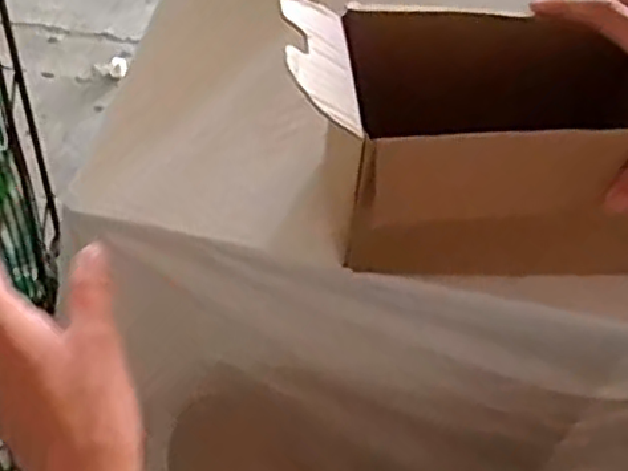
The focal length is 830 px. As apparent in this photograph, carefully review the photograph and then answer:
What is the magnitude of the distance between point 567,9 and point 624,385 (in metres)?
0.329

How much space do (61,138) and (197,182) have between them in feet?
3.158

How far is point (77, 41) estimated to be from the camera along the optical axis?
1695 mm

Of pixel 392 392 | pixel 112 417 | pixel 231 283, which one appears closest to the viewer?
pixel 112 417

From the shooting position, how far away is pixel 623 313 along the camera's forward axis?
549 millimetres

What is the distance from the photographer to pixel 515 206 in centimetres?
48.1

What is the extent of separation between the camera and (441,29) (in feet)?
1.652

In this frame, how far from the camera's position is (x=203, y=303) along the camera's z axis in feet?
2.110

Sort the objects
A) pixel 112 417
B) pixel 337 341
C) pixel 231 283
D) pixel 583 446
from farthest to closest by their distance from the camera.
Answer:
pixel 583 446 > pixel 337 341 > pixel 231 283 > pixel 112 417

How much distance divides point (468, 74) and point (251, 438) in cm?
39.1

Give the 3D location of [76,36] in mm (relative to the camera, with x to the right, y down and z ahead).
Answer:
(-502, -421, 1698)

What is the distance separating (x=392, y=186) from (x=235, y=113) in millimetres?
206

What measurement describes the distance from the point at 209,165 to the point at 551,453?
0.450 m

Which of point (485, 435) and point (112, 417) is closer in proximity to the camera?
point (112, 417)

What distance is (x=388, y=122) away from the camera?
0.501 meters

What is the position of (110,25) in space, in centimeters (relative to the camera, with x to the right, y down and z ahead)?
(-43.9, -45.4, 174.1)

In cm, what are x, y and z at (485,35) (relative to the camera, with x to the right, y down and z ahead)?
(10.2, -12.1, 50.2)

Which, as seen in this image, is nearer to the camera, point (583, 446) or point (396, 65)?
point (396, 65)

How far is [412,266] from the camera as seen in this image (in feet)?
1.779

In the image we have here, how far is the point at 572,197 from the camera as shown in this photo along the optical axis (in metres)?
0.476

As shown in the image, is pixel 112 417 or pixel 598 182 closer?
pixel 112 417

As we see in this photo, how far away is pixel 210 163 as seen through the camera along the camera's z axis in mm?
606

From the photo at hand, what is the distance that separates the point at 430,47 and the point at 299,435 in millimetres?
472
